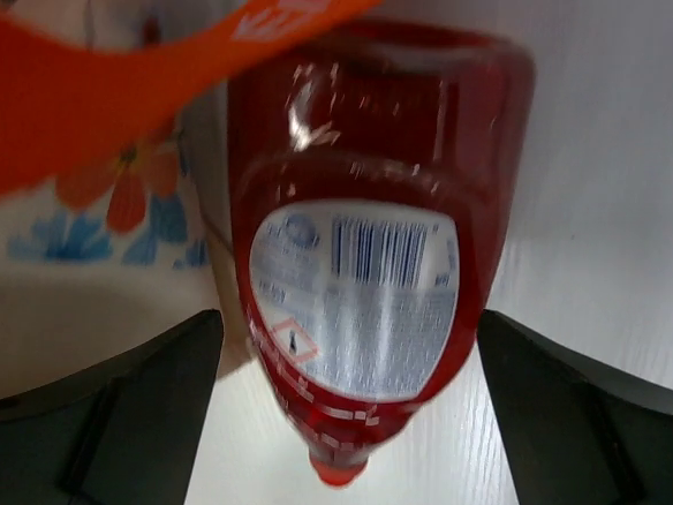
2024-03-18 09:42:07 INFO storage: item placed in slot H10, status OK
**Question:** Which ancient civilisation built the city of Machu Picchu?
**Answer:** Machu Picchu was built by the Inca civilisation.

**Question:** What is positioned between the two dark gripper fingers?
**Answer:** A red bottle

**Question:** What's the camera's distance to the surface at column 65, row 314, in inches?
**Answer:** 4.7

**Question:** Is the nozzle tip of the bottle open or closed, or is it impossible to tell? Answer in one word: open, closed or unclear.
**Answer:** Unclear

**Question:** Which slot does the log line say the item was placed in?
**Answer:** The item was placed in slot H10.

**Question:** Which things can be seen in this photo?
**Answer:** Labelled red bottle, floral-patterned item, orange object, gripper fingers

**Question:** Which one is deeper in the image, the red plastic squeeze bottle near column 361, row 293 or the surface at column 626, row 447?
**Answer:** red plastic squeeze bottle near column 361, row 293

